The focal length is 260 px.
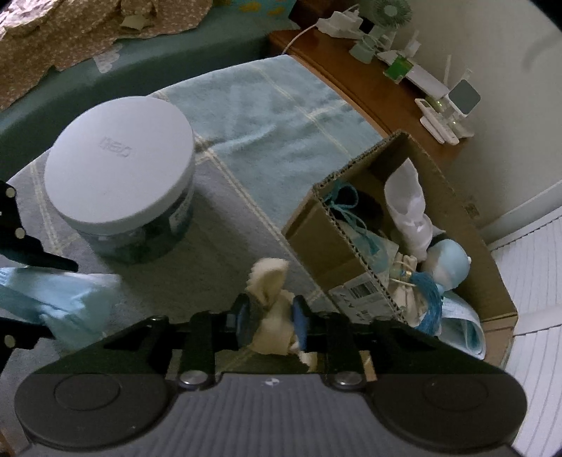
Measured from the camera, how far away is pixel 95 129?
0.409 feet

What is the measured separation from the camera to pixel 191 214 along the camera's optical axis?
194 millimetres

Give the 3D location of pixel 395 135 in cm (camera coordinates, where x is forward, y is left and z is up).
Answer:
(19.3, -10.4, 9.0)

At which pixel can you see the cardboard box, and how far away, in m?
(404, 246), 0.196 m

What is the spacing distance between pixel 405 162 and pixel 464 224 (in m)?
0.086

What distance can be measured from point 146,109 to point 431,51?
0.793 metres

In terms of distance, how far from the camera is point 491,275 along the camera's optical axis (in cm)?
18.6

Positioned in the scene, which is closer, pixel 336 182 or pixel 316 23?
pixel 336 182

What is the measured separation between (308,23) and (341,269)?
70.9 cm

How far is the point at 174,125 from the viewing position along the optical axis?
0.139 m

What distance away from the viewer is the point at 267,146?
0.239 metres

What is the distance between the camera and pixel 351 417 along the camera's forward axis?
40mm

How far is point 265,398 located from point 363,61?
2.224 ft

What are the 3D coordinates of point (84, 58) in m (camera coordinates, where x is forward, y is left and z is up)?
(0.327, 0.387, 0.375)

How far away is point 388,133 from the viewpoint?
40.4 centimetres

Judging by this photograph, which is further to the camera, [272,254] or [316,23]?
[316,23]

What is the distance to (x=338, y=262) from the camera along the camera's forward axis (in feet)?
0.530

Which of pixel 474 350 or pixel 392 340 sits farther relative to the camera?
pixel 474 350
